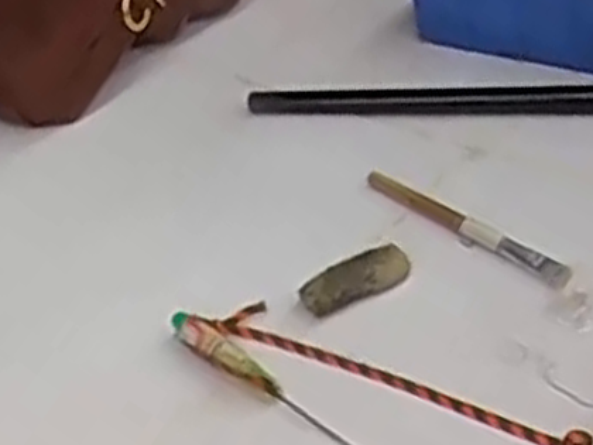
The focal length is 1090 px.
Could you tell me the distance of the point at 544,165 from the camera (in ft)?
1.826

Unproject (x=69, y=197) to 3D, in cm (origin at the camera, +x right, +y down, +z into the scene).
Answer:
(-12.0, -1.4, 61.8)

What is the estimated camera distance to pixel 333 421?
1.474 feet

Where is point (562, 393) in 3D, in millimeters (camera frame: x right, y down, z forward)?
(109, 71, 440)

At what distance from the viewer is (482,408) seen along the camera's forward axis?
0.438 m

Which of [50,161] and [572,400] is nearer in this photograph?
[572,400]

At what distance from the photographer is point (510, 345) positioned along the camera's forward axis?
471mm

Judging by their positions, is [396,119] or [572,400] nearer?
[572,400]

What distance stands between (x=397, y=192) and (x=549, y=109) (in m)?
0.106

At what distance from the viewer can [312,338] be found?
0.491 meters

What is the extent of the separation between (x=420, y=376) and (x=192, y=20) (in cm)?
37.1

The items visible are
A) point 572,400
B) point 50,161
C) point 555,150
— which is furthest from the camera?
point 50,161

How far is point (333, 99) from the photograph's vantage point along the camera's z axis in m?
0.635

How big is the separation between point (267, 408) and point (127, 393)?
0.065m

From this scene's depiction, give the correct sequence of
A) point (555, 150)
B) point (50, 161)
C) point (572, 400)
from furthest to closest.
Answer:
point (50, 161) > point (555, 150) > point (572, 400)

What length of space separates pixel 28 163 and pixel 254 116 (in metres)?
0.128

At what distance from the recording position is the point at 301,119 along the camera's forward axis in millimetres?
634

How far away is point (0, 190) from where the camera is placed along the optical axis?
0.633 m

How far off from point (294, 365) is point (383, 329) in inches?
1.66

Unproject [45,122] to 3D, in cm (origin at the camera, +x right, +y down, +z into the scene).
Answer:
(-14.4, -5.9, 67.3)

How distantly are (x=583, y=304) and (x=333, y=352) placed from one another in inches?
4.48

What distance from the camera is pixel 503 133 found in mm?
588
